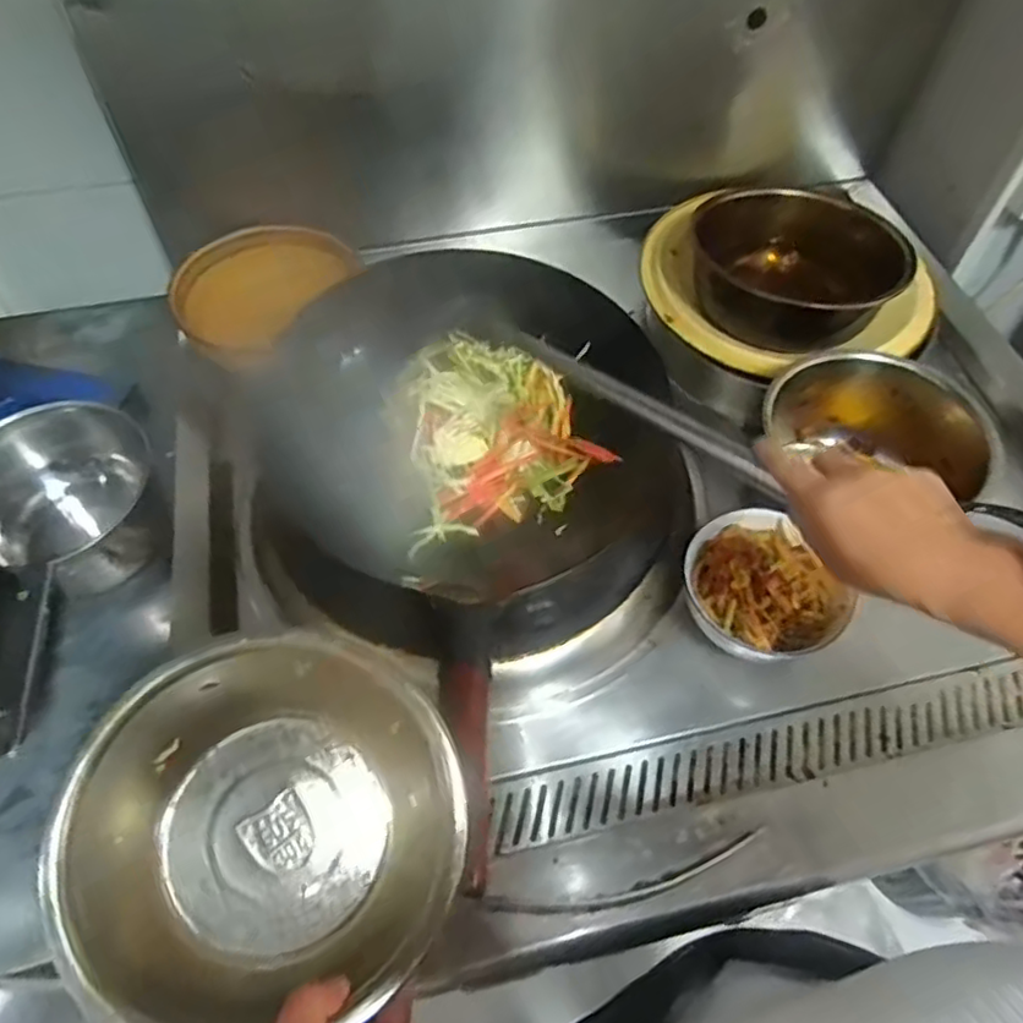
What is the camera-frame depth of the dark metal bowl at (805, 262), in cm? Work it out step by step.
Opposite edges: (692, 270), (917, 270)
True size across the view ~ 23.9 cm
Size in the image = 917 - 692 = 225 px
Focal length ~ 730 px
Distance from the camera = focal length * true size / size in the image = 730 * 23.9 / 225 = 77.5 cm
